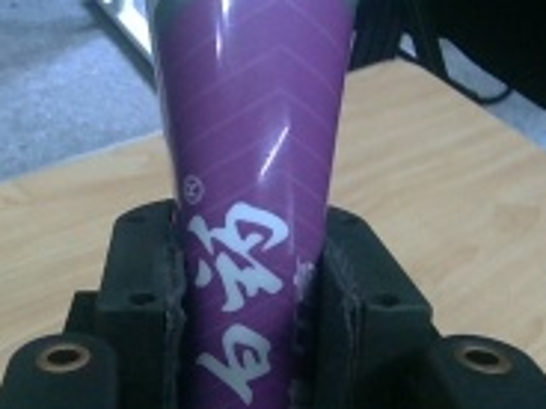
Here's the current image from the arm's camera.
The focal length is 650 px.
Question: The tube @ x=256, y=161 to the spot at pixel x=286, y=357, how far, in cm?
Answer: The distance is about 2.7 cm.

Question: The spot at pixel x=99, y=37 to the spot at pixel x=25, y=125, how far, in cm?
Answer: The distance is about 43.4 cm.

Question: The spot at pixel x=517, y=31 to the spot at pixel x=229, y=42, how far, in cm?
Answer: The distance is about 142.9 cm.

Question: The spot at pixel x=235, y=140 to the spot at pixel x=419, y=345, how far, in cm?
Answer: The distance is about 3.4 cm.

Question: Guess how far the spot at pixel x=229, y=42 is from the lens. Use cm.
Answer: Maybe 8.3 cm.

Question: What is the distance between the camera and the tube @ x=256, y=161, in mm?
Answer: Roughly 85 mm from the viewpoint.

